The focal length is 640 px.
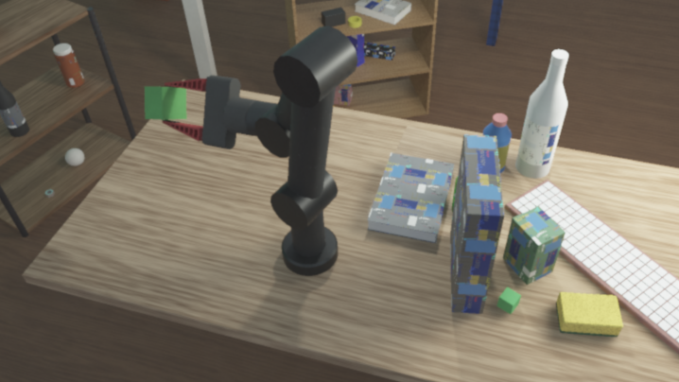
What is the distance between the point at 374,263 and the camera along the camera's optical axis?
125.5cm

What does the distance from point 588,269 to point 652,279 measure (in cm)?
11.7

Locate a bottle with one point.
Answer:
(543, 121)

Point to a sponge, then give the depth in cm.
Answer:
[588, 314], 111.5 cm

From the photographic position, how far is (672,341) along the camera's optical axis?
1094mm

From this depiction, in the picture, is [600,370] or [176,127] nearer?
[600,370]

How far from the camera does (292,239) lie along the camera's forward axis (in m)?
1.22

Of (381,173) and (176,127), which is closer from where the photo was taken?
(176,127)

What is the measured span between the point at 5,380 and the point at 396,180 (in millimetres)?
1329

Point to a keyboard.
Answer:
[625,270]

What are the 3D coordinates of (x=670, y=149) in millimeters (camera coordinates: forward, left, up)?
(2465, -1307, 162)

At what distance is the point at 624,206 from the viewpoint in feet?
4.38

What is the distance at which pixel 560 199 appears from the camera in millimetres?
1335

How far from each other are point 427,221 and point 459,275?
21.6 cm

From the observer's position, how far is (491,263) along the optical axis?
3.462 feet

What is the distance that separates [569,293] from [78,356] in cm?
145.9

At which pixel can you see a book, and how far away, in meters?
(411,198), 1.332 meters

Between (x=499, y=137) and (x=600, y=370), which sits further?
(x=499, y=137)

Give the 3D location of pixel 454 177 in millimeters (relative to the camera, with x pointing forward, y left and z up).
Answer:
(1412, -256, 30)

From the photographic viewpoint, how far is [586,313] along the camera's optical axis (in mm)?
1117

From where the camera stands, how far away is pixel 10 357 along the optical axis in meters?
1.94
